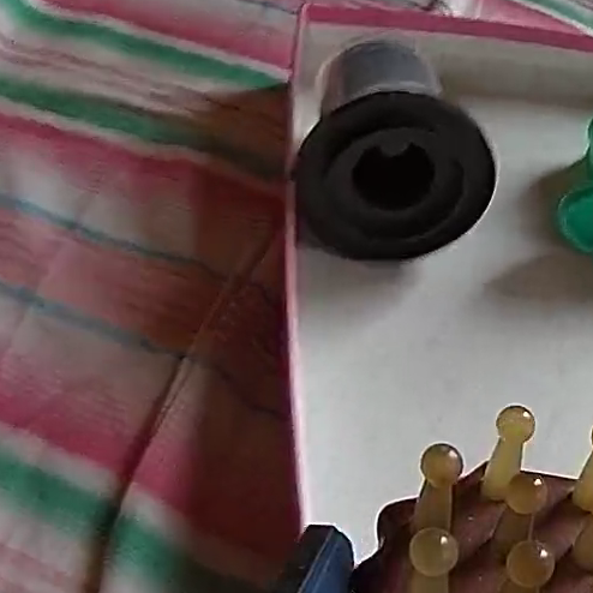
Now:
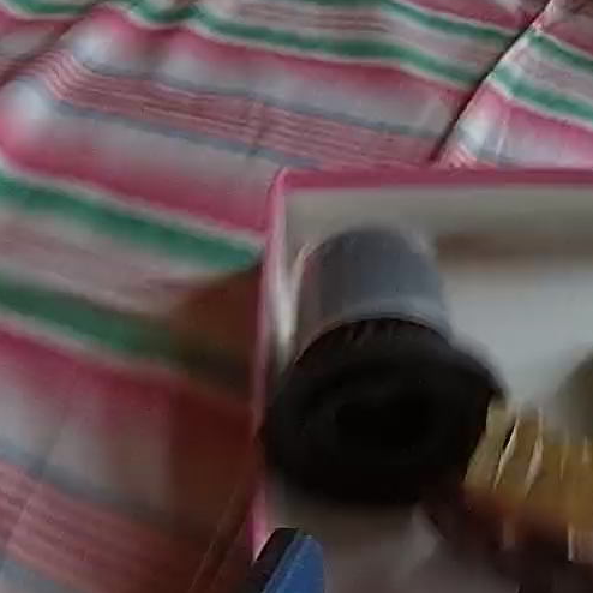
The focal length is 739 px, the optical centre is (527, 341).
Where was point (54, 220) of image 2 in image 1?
[86, 45]
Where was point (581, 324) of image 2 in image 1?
[541, 149]
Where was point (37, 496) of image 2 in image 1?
[67, 251]
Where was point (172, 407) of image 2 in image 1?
[196, 183]
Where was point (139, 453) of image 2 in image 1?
[166, 215]
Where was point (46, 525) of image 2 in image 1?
[76, 270]
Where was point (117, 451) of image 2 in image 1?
[145, 214]
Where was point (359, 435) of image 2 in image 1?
[369, 186]
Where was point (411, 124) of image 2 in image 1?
out of view
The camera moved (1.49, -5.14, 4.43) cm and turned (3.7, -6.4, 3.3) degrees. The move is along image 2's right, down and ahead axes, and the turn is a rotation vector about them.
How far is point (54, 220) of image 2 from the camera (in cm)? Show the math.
Same point in image 1: (86, 45)
Lens distortion: too large to triangulate
Depth by eye ≈ 22.9 cm
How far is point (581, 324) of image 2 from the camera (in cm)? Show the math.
Same point in image 1: (541, 149)
Lens distortion: small
Corrected for the turn = (541, 149) rotated by (-3.7, 6.4, -3.3) degrees = (614, 195)
Shift in y = 195 - 324 = -129 px
Pixels from centre = 195 - 341 = -146 px
Depth = (focal length * move down - pixels from centre * move ahead) / shift = (739 * (-5.14) - (-146) * 4.43) / (-129) = (-3798.46 - (-646.78)) / (-129) = -3151.68 / (-129) = 24.4 cm
